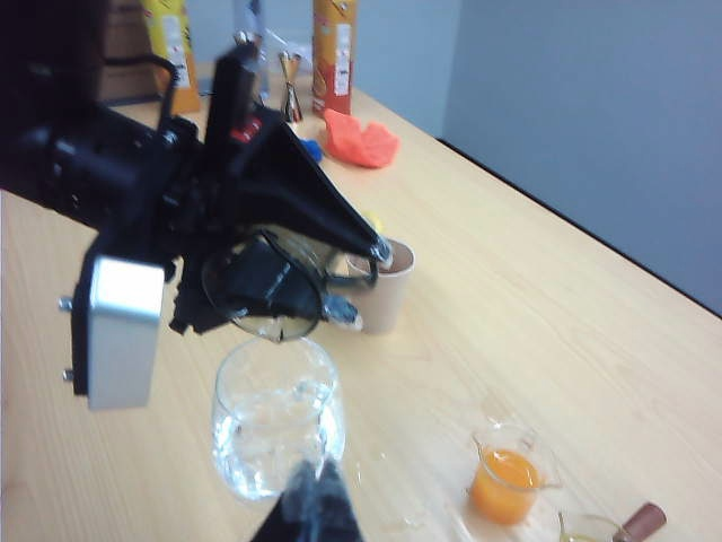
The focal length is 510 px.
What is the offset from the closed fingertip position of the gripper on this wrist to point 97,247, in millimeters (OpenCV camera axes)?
(-90, -45, 94)

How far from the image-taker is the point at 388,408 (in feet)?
1.659

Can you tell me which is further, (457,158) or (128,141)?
(457,158)

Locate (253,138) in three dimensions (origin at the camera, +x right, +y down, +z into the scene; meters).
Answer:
(-0.049, -0.057, 0.222)

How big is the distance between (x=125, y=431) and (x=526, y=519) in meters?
0.357

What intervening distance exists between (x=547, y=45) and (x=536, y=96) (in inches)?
8.14

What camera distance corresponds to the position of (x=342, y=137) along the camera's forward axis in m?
0.931

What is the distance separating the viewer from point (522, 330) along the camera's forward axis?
0.609 metres

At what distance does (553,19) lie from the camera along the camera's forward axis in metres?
2.011

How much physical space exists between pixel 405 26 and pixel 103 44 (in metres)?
2.354

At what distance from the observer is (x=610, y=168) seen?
1.980 m

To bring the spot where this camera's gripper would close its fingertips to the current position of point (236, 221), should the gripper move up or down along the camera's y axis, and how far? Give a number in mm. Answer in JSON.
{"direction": "up", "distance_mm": 58}

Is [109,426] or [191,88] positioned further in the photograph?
[191,88]

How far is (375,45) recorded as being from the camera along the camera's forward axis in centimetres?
232.5

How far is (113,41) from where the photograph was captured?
39.43 inches

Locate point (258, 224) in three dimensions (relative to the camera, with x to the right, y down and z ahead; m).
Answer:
(-0.049, -0.020, 0.229)

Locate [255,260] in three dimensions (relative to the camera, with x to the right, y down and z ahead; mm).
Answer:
(-55, -4, 253)

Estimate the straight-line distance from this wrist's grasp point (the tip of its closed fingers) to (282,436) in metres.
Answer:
0.204

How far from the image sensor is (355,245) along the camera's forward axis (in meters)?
0.239

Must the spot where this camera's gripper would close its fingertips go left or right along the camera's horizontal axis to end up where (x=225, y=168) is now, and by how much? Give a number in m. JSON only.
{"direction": "left", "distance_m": 0.051}

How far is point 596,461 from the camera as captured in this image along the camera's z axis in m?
0.476

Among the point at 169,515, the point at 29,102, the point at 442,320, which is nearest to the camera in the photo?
the point at 29,102

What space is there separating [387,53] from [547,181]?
36.89 inches

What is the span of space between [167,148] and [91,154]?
3.4 cm

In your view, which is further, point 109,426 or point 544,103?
point 544,103

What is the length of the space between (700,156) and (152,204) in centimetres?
189.5

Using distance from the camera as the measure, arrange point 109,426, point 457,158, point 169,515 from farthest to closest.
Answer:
point 457,158 > point 109,426 > point 169,515
